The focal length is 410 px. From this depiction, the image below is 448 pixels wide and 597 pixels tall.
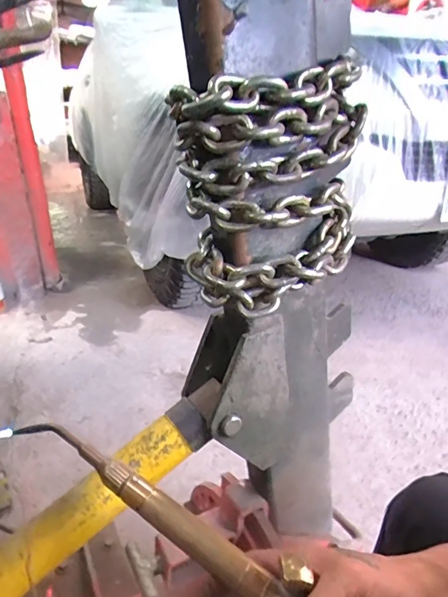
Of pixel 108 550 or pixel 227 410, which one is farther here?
pixel 108 550

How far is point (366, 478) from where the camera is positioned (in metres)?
1.05

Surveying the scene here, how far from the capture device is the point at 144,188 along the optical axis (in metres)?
1.76

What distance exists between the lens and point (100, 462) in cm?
39.5

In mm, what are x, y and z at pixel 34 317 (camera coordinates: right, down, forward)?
(-836, 82, 1800)

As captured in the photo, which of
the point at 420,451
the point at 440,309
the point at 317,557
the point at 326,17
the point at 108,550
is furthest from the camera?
the point at 440,309

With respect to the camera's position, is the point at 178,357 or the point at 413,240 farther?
the point at 413,240

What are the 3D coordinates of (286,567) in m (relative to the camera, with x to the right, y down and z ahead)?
(0.046, 0.196, 0.297)

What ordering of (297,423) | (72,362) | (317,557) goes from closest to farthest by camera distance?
(317,557) < (297,423) < (72,362)

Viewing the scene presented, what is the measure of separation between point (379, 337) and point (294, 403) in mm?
1306

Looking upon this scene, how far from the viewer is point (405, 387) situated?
1.38m

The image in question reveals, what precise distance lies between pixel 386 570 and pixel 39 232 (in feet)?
6.42

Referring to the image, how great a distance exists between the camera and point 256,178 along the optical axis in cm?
38.0

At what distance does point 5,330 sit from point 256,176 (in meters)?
1.63

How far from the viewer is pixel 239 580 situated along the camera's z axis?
12.31 inches

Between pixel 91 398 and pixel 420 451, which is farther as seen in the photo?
pixel 91 398

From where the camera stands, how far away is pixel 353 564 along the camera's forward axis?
0.973 ft

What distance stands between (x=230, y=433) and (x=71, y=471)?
0.76 metres

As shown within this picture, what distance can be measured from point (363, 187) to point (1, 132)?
149.1cm

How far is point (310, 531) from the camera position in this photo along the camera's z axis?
0.64 meters

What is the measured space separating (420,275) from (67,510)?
2.27 metres

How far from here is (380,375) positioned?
1474 millimetres

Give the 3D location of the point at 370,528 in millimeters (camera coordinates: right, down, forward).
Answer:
(331, 520, 921)
